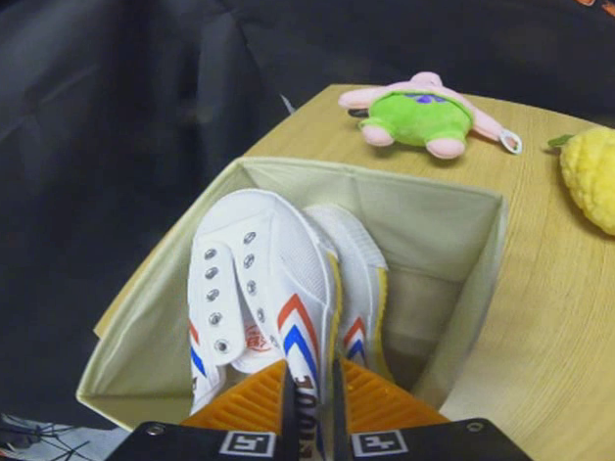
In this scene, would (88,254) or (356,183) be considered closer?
(356,183)

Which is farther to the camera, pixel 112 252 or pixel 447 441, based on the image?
pixel 112 252

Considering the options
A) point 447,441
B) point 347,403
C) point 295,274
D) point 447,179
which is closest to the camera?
point 447,441

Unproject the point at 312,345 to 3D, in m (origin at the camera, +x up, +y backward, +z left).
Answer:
(-0.053, -0.122, -0.002)

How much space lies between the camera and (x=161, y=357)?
0.209 metres

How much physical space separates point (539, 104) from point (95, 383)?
0.792 metres

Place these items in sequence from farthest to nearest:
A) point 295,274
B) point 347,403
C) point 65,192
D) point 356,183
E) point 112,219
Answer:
point 112,219
point 65,192
point 356,183
point 295,274
point 347,403

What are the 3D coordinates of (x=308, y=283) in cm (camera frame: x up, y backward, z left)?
(-2.6, -13.5, -0.1)

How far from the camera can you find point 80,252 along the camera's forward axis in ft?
2.214

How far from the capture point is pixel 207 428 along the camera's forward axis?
0.078m

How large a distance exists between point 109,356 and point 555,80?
767mm

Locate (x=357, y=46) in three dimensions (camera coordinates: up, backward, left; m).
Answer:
(0.479, -0.606, -0.109)

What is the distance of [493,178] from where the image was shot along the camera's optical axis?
34.9cm

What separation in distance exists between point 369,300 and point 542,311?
0.642 feet

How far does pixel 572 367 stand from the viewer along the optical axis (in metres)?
0.188

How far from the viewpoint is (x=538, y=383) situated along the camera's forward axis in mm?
194

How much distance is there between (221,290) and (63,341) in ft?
2.900

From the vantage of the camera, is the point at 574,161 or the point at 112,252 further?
the point at 112,252

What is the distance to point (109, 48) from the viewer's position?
1.620 ft

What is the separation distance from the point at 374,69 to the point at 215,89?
0.417 metres

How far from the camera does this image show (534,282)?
0.255 meters

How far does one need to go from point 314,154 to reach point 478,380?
40.7 centimetres

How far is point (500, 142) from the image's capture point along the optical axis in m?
0.376
